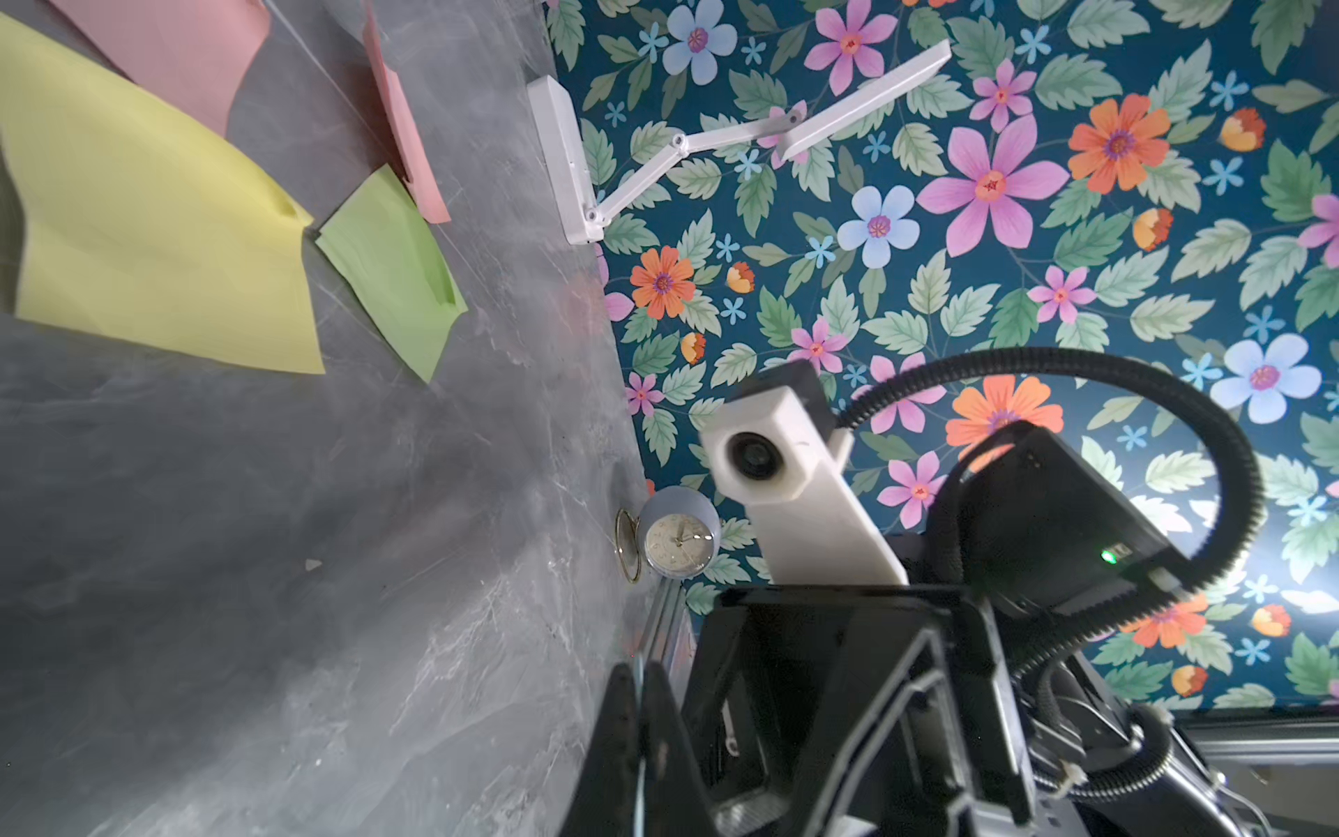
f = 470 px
If I drag the green page near (x=379, y=245) straight toward the small round clock near (x=681, y=521), which way does it move in the image, right or left?
right
If the image is revealed gradually from the bottom up, which of the small round clock near (x=681, y=521) or the green page near (x=379, y=245) appears last?
the green page
In 'the small round clock near (x=681, y=521) is ___ the camera than the green page near (x=379, y=245)', which phrase, closer to or farther from, would make the sentence right?
farther from
Claim one: the green page near (x=379, y=245) sits left of the small round clock near (x=681, y=521). Claim two: the green page near (x=379, y=245) sits right of the small round clock near (x=681, y=521). Which claim is false, the second claim or the first claim?
the second claim
